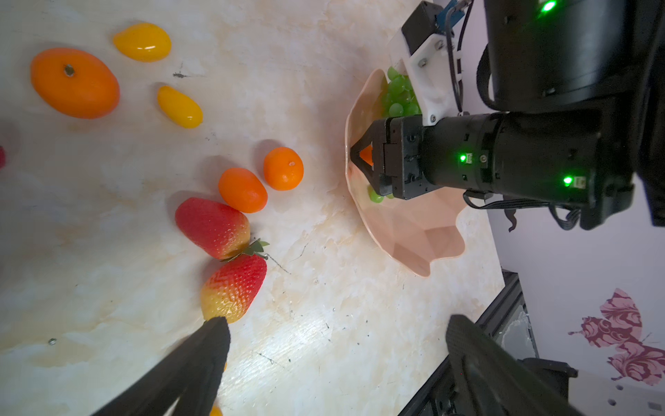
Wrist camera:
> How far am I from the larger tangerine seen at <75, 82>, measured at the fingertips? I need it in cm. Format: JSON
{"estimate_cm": 21.5}
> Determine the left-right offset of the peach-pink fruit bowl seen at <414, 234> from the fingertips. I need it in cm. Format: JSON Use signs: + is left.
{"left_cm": -11.6}
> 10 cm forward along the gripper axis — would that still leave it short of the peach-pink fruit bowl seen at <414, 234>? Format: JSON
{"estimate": true}
